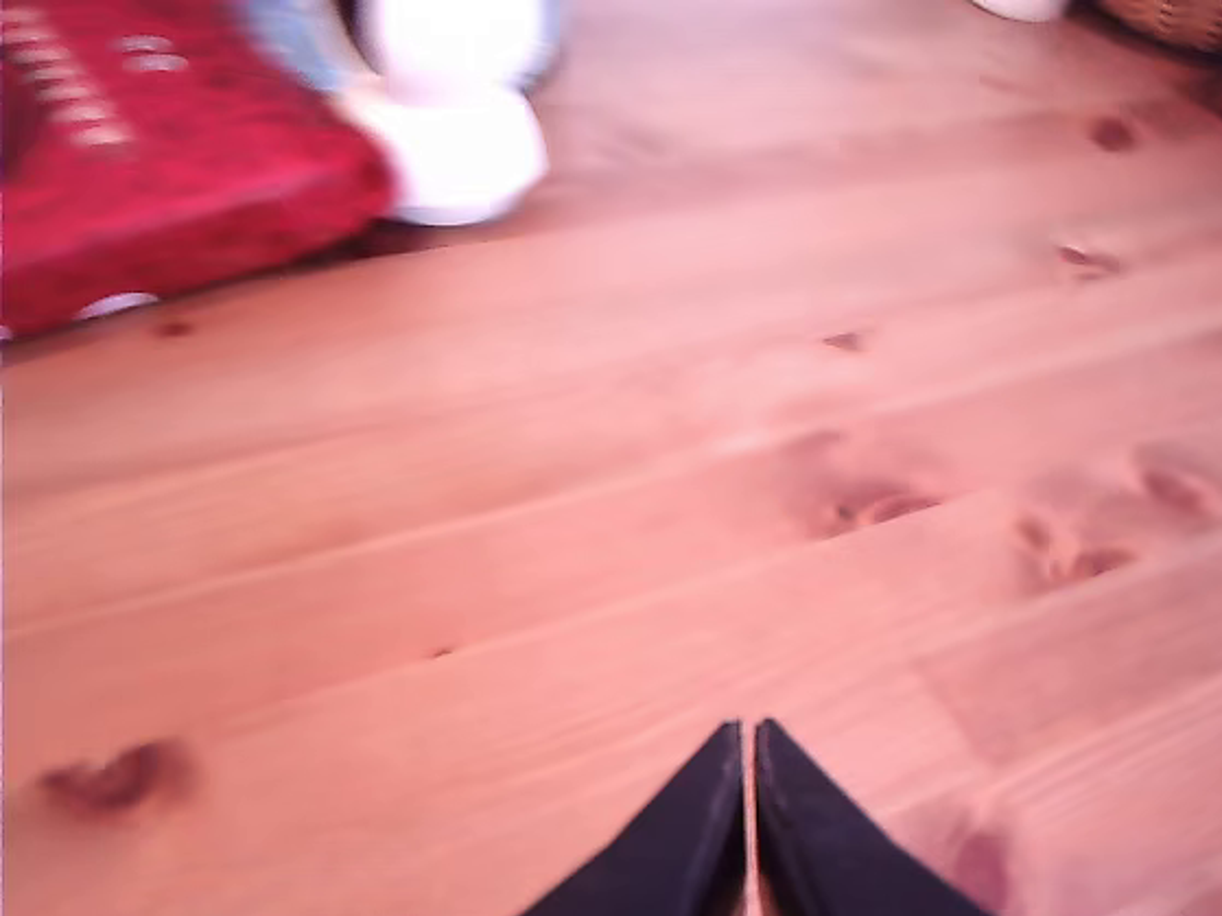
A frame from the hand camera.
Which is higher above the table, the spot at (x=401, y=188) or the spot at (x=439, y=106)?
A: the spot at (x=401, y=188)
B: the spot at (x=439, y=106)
B

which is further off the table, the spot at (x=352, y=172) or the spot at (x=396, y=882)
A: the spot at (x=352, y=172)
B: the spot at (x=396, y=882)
A

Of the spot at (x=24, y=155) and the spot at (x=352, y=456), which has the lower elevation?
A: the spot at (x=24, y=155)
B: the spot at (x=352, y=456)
B

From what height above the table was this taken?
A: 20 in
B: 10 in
B

